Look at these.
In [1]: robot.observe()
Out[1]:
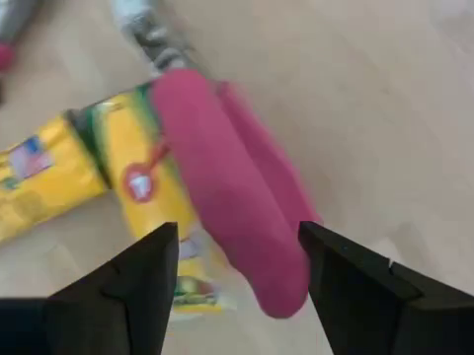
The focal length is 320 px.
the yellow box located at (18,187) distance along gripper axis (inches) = 0.8
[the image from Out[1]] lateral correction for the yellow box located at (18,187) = left
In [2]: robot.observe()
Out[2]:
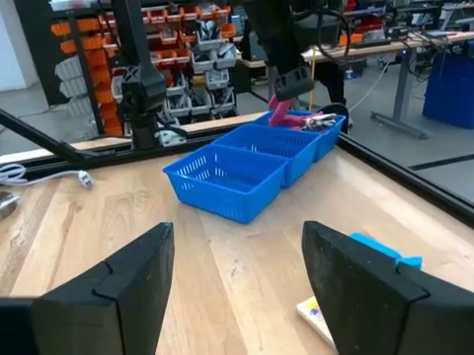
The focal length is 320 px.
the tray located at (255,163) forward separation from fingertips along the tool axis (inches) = 14.3
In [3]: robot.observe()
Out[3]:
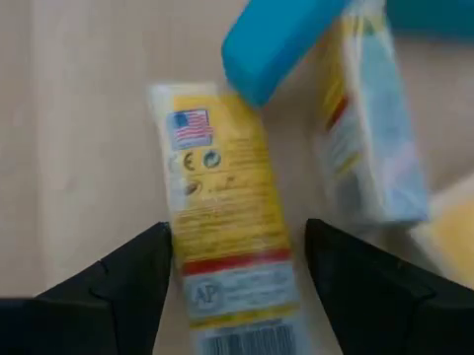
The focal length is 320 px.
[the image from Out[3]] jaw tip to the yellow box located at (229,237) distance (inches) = 0.4
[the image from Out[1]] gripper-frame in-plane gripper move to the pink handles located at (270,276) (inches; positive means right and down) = [+0.3, +0.1]
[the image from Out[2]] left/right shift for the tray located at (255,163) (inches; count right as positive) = +2.4
